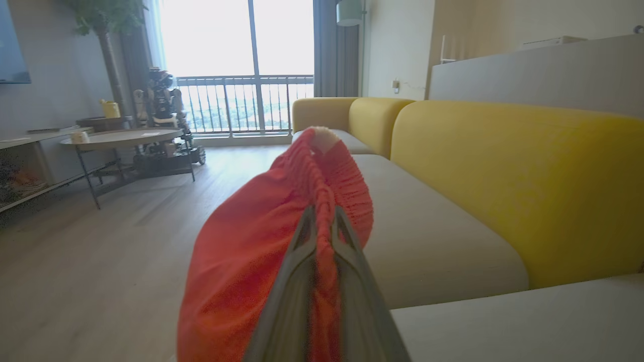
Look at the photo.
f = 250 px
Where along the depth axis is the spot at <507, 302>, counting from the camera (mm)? It's roughly 440mm from the lens.
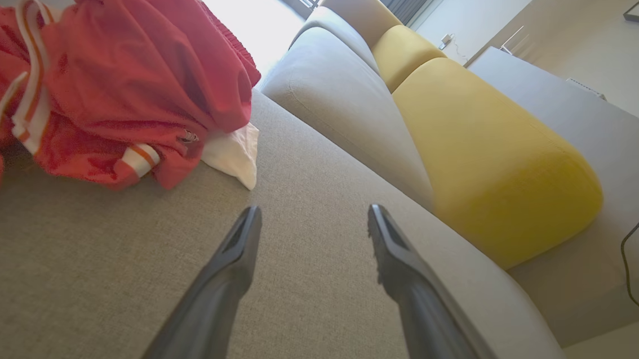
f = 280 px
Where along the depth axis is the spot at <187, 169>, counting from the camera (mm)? It's roughly 202mm from the lens.
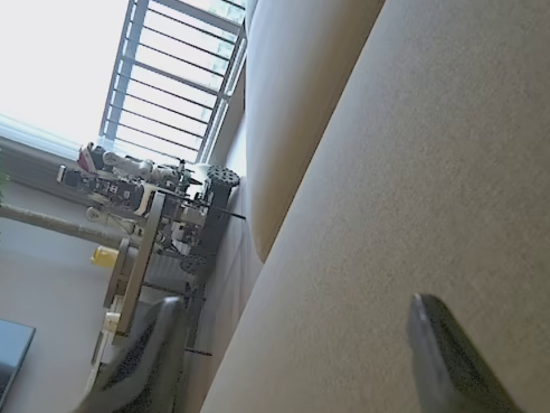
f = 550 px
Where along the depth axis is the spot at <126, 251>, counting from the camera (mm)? It's roughly 3411mm from the lens.
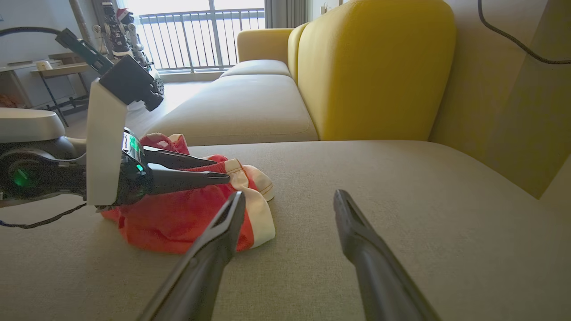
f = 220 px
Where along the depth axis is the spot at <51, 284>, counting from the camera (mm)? It's roughly 213mm from the lens.
